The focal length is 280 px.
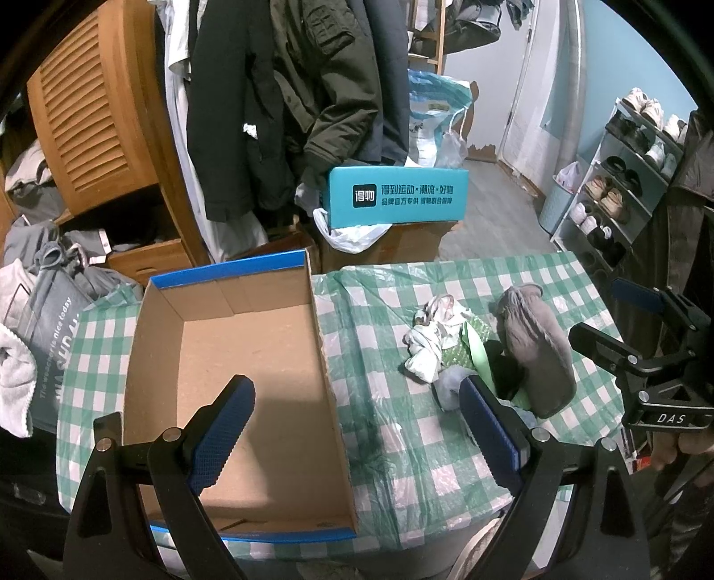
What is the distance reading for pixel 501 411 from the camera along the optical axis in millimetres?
77

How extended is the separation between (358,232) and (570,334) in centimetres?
50.6

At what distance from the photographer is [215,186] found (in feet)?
1.633

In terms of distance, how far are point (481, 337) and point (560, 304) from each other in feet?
0.758

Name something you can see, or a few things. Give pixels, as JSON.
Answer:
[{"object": "shoe rack", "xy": [624, 179]}]

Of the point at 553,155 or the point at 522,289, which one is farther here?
the point at 553,155

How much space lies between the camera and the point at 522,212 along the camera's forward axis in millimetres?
1289

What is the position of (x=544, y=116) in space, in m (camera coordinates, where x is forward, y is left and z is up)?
(1.114, -1.190, 1.159)

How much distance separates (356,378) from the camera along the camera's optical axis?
33.5 centimetres

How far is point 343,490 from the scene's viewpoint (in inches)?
10.24

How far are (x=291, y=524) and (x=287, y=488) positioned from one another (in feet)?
0.173

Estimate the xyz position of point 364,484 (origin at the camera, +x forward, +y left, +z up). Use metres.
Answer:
(0.260, -0.011, -0.208)

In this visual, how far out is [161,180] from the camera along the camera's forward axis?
0.533 m

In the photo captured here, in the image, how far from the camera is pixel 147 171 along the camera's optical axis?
0.486 metres

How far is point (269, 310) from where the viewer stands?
39.7 cm

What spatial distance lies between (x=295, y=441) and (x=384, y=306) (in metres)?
0.229

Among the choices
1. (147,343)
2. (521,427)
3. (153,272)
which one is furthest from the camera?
(153,272)

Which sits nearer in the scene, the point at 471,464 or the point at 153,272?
the point at 471,464
